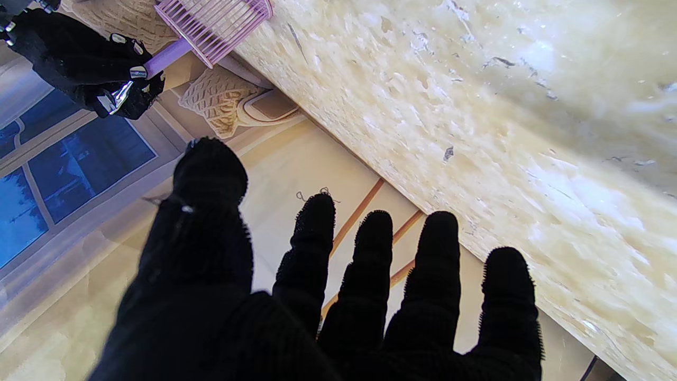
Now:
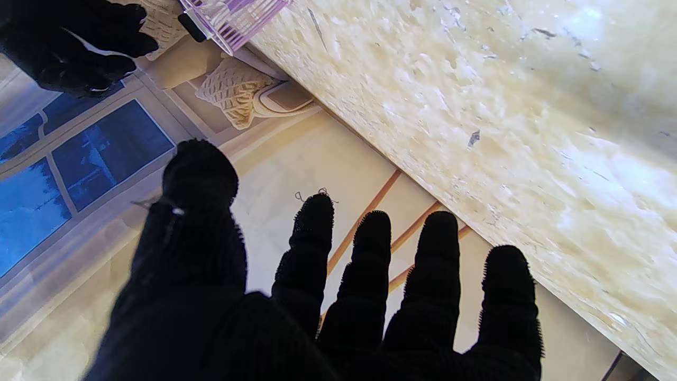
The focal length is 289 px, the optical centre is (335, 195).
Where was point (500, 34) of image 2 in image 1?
[465, 60]
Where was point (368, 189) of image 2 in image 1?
[353, 197]
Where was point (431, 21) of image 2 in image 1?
[402, 43]
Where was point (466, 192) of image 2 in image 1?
[445, 203]
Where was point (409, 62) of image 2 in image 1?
[384, 79]
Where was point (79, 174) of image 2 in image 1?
[57, 185]
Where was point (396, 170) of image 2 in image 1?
[379, 179]
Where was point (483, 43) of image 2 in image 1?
[450, 67]
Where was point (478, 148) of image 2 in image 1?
[453, 162]
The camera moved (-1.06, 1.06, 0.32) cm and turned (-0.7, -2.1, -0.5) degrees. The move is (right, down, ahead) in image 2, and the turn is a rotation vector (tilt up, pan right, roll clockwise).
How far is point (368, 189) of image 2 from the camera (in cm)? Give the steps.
Same point in image 1: (353, 197)
Lens distortion: small
Corrected for the turn = (353, 197) rotated by (0.7, 2.1, 0.5) degrees = (364, 194)
Shift in y = 194 - 189 = 5 px, too small to triangulate
Depth ~ 52.6 cm
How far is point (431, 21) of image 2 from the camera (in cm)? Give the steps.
Same point in image 1: (402, 43)
Lens distortion: small
Corrected for the turn = (402, 43) rotated by (0.7, 2.1, 0.5) degrees = (415, 38)
Shift in y = 38 - 21 = 17 px
Pixels from centre = 38 - 195 = -157 px
Depth = (focal length * move down - pixels from centre * move ahead) / shift = (289 * 1.06 - (-157) * 0.32) / 17 = (306.34 - (-50.24)) / 17 = 356.58 / 17 = 21.0 cm
